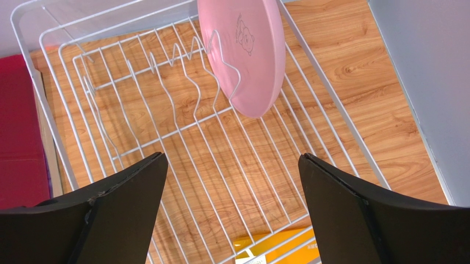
Operator: Please report the distance between the fingertips and the pink plate @ [245, 49].
Robot: ~182 mm
